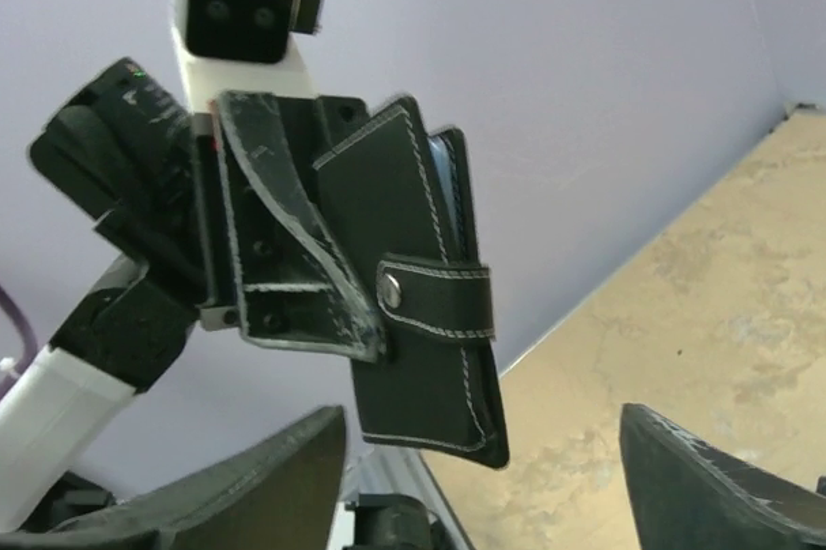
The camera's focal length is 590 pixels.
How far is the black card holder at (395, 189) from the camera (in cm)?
17.4
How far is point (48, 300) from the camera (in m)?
0.61
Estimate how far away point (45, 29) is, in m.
0.53
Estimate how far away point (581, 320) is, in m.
0.77
